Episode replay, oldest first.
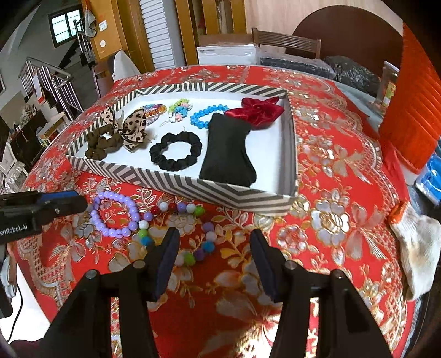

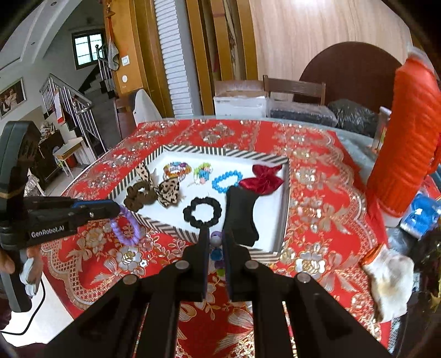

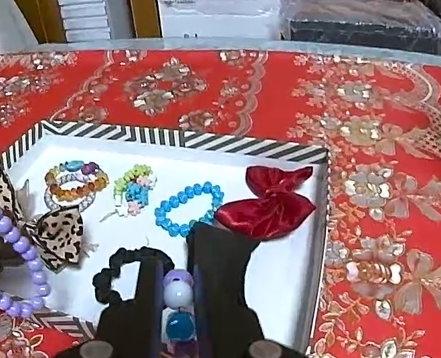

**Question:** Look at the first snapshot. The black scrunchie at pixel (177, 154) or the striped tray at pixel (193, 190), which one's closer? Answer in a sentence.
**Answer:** Checking the striped tray at pixel (193, 190) against the black scrunchie at pixel (177, 154), the one with less depth is the striped tray.

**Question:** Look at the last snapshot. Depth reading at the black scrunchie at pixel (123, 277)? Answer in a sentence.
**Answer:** The black scrunchie at pixel (123, 277) appears at a camera distance of 12.3 inches.

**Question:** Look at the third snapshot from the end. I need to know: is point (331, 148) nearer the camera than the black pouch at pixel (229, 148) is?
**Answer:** No.

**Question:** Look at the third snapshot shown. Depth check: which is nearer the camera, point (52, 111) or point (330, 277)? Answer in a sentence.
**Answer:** Of point (52, 111) and point (330, 277), the camera is closer to point (330, 277).

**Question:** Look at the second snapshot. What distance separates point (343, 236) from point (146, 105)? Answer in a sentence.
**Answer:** The straight-line distance between point (343, 236) and point (146, 105) is 53.6 inches.

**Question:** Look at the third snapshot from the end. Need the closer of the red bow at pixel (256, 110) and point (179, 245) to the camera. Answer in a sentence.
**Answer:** For the red bow at pixel (256, 110) versus point (179, 245), closer to the camera is point (179, 245).

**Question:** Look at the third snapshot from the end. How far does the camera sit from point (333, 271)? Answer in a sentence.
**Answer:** As far as I can tell, point (333, 271) is 2.5 inches from the camera.

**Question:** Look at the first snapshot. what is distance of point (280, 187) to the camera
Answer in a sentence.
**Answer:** The z-distance from the camera to point (280, 187) is 6.3 inches.

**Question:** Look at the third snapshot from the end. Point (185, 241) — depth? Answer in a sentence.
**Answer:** The distance between the camera and point (185, 241) comes out to 5.6 inches.

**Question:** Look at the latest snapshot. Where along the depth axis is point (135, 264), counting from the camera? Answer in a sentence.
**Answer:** Measured from the camera, point (135, 264) is 12.6 inches away.

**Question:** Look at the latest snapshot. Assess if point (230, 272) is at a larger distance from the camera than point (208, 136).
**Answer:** No.

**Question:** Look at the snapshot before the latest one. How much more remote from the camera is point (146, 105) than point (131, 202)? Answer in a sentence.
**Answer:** From the viewpoint, point (146, 105) is farther than point (131, 202) by approximately 31.8 inches.

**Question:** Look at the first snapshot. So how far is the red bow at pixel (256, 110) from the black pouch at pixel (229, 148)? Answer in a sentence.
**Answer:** The Euclidean distance from the red bow at pixel (256, 110) to the black pouch at pixel (229, 148) measures 4.3 inches.

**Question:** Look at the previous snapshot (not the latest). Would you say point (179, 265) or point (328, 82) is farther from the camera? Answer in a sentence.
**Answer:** Between point (179, 265) and point (328, 82), the one lying at greater depth is point (328, 82).

